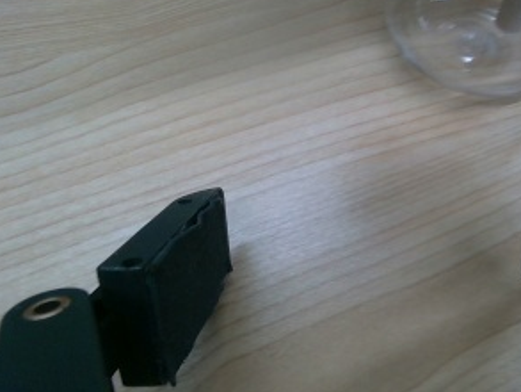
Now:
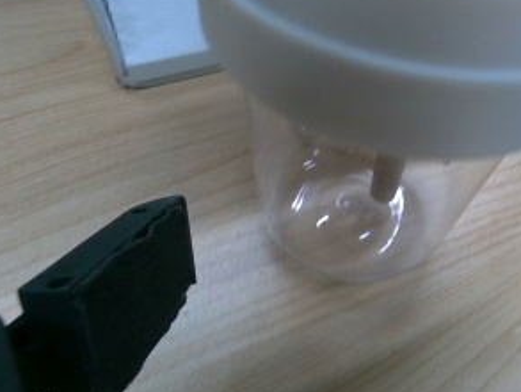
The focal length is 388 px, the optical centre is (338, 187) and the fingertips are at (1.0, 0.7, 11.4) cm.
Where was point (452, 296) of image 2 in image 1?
out of view
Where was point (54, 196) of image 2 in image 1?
[178, 24]
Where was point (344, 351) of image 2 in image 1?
[477, 163]
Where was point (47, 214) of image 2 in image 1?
[172, 39]
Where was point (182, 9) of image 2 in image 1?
out of view
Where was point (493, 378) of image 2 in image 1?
out of view
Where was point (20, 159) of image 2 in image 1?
out of view
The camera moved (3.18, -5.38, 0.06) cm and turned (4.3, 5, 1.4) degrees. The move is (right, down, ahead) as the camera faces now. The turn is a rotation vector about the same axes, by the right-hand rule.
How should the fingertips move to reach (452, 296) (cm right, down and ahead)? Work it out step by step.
Same point in image 1: out of view, so can't triangulate
Depth ≈ 14.2 cm
Right of the camera = (x − centre x) × depth / focal length = (452 − 338) × 14.2 / 388 = 4.2 cm
Down from the camera = (y − centre y) × depth / focal length = (296 − 187) × 14.2 / 388 = 4.0 cm
From the fingertips = (right, down, depth) − fingertips = (4.2, 4.0, 14.2) − (1.0, 0.7, 11.4) = (3.2, 3.3, 2.8) cm
Between the fingers? no
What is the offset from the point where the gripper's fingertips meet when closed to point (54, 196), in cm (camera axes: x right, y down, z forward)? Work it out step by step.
Same point in image 1: (178, 24)
Lens distortion: small
Without the rotation = (178, 24) rotated by (-4.3, -5, -1.4) degrees = (138, 56)
Disparity in y = 56 − 196 = -140 px
Pixels from centre = 56 − 187 = -131 px
Depth = (focal length × move down − pixels from centre × move ahead) / disparity = (388 × (-5.38) − (-131) × 0.06) / (-140) = (-2087.44 − (-7.86)) / (-140) = -2079.58 / (-140) = 14.9 cm
Right of the camera = (x − centre x) × depth / focal length = (54 − 338) × 14.9 / 388 = -10.9 cm
Down from the camera = (y − centre y) × depth / focal length = (196 − 187) × 14.9 / 388 = 0.3 cm
From the fingertips = (right, down, depth) − fingertips = (-10.9, 0.3, 14.9) − (1.0, 0.7, 11.4) = (-11.9, -0.4, 3.5) cm
Between the fingers? no
